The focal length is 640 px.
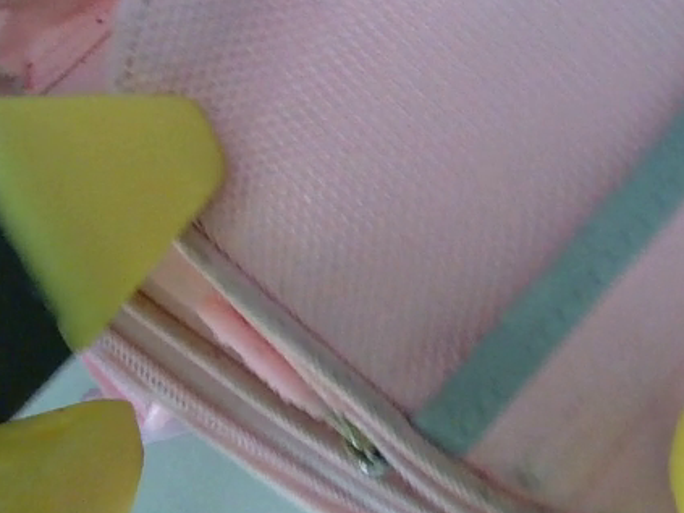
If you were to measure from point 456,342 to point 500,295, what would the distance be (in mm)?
10

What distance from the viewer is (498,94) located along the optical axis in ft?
0.31

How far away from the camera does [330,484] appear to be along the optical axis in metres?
0.12

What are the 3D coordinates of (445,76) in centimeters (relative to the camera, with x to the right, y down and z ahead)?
(1.6, -2.8, 9.6)

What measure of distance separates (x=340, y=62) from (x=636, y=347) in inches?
2.50

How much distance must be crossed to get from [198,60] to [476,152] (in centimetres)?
4.6

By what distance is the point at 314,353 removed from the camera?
0.10m

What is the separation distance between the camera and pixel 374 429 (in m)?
0.10

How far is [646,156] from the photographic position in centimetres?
9.3

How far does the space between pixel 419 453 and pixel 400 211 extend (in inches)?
1.49

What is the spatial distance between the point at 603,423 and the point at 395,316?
0.120ft

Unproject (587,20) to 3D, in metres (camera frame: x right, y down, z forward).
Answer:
(0.038, -0.036, 0.091)

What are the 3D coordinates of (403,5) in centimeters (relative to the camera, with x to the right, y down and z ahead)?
(1.0, -3.9, 9.5)

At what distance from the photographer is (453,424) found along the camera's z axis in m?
0.10

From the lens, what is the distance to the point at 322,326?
0.10m

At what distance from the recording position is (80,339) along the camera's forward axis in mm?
83

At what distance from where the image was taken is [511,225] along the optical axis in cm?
9.8
